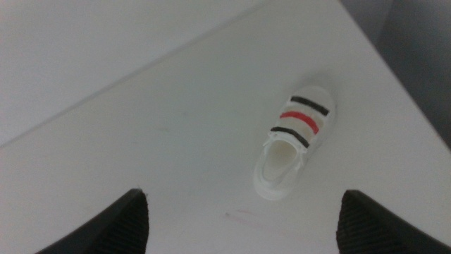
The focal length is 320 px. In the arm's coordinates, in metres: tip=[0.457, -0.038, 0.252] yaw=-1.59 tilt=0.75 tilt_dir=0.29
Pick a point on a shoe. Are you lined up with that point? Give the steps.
Shoe: at (295, 147)
Spot straight below the gripper: (293, 236)
Offset right in the image ≈ 0.012 m
Offset up in the image ≈ 0.079 m
Image right, in the arm's axes = (cos(yaw), sin(yaw)) = (cos(-1.59), sin(-1.59)) = (-0.019, -1.000)
Image up, in the arm's axes = (-sin(yaw), cos(yaw)) = (1.000, -0.019)
Move = offset right × image right + offset up × image up = 0.012 × (-0.019, -1.000) + 0.079 × (1.000, -0.019) = (0.079, -0.014) m
Target = tip + move = (0.457, -0.038) + (0.079, -0.014) = (0.536, -0.052) m
Distance to move = √(0.079² + (-0.014)²) = 0.080 m
Lined up (within 0.02 m)? 0.080 ≥ 0.02, so no
